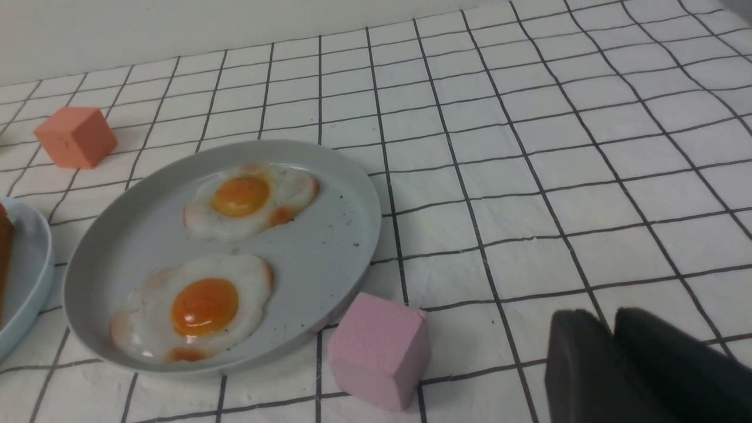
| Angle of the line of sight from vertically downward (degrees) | 48 degrees |
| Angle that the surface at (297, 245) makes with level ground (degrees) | 1 degree |
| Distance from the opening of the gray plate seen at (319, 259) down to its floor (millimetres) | 17 mm |
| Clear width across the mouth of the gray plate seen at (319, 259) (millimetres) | 175 mm |
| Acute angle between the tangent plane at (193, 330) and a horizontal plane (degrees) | 25 degrees |
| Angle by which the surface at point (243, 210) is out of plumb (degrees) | 68 degrees |
